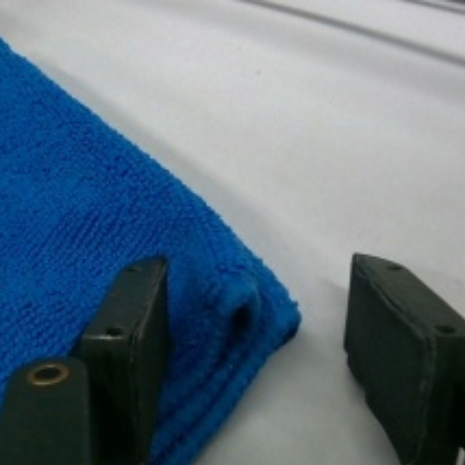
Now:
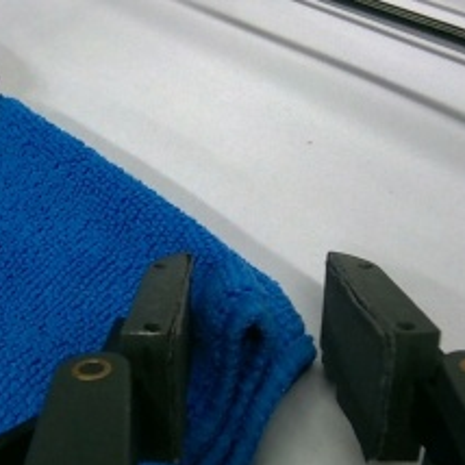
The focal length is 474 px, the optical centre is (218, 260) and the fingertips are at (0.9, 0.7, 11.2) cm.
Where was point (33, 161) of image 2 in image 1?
[39, 120]
